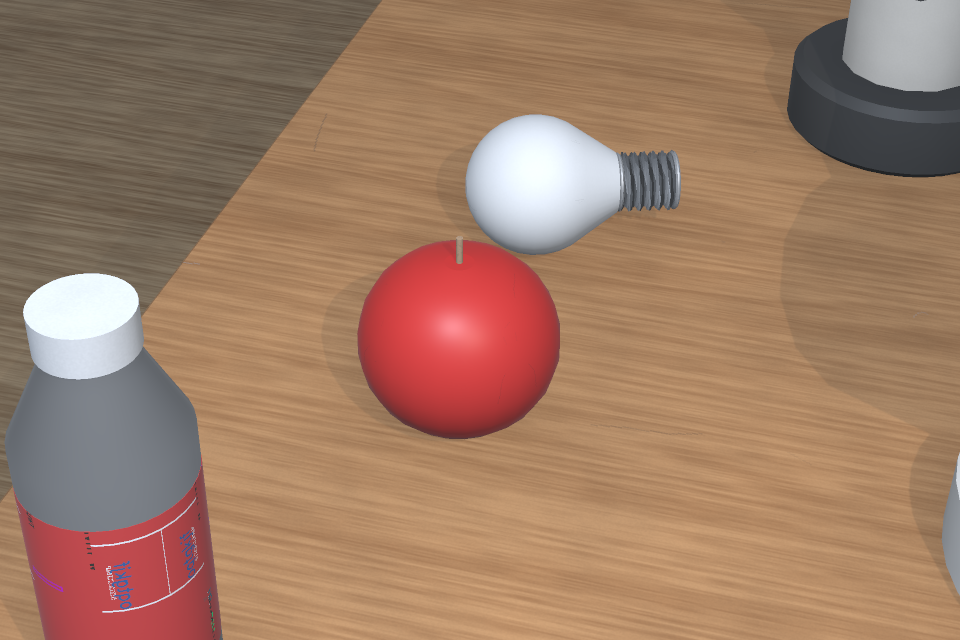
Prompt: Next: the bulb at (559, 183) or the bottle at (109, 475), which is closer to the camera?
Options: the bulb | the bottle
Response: the bottle

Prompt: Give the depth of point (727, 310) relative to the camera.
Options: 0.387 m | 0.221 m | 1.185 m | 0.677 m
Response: 0.677 m

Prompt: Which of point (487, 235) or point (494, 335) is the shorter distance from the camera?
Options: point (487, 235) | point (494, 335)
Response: point (494, 335)

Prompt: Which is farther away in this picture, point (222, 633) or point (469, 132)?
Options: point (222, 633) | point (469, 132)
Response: point (469, 132)

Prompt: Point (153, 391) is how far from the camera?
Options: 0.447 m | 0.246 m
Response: 0.447 m

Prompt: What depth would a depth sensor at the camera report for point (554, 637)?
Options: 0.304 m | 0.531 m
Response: 0.531 m

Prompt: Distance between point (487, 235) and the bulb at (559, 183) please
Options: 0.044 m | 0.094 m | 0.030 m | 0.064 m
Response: 0.044 m

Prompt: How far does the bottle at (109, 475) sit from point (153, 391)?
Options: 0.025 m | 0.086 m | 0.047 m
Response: 0.025 m

